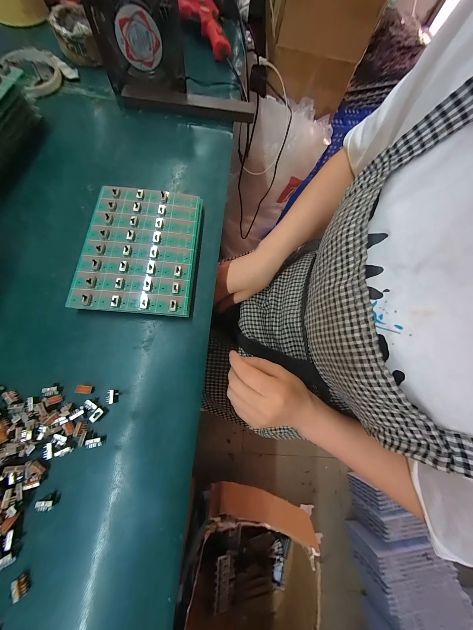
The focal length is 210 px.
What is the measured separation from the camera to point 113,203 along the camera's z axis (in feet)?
0.860

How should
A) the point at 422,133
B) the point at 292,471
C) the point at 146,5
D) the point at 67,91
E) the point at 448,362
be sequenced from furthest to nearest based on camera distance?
the point at 292,471
the point at 67,91
the point at 146,5
the point at 422,133
the point at 448,362

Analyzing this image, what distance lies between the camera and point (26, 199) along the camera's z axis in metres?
0.268

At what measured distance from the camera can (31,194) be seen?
0.889ft

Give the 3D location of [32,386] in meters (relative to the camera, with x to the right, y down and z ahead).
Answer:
(-0.203, 0.071, 0.208)

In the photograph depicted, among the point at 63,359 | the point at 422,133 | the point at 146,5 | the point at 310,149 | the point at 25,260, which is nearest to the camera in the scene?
the point at 422,133

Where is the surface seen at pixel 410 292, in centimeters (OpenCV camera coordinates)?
(12.5, -1.6, 15.1)

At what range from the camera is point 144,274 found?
23.9 centimetres

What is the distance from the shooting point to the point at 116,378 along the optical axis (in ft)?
0.723

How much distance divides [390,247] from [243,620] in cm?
107.6

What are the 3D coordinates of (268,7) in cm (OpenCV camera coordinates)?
(10.2, -99.7, 68.0)

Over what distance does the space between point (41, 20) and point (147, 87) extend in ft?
0.895

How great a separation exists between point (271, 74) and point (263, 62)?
0.154 ft

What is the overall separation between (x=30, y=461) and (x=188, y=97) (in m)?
0.512

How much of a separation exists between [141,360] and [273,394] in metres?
0.145

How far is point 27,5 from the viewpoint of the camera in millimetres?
367

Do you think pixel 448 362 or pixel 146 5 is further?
pixel 146 5

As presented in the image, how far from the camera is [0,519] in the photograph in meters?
0.169

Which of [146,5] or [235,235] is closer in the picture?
[146,5]

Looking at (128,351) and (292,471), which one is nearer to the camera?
(128,351)

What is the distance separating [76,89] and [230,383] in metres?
0.520

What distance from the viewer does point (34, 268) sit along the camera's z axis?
24.5cm

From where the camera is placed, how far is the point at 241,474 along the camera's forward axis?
0.776m
